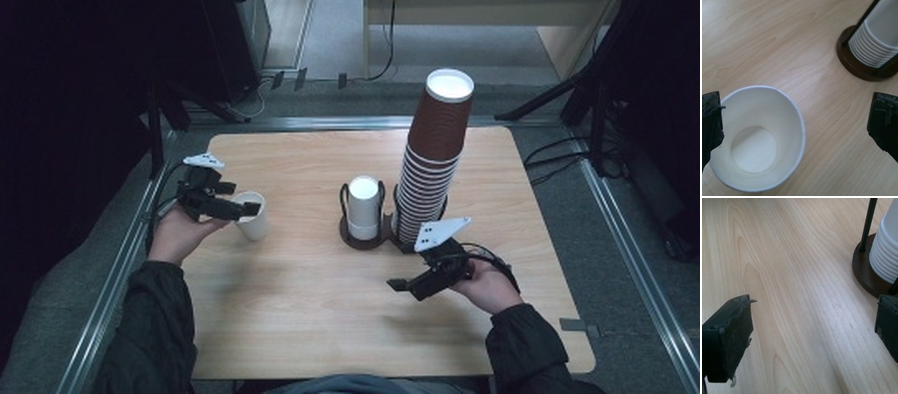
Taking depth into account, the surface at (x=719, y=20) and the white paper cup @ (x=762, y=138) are 20 centimetres apart.
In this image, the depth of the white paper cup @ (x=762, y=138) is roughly 21 centimetres.
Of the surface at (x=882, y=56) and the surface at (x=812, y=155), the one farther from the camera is the surface at (x=882, y=56).
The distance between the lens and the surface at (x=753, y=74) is 24 centimetres.
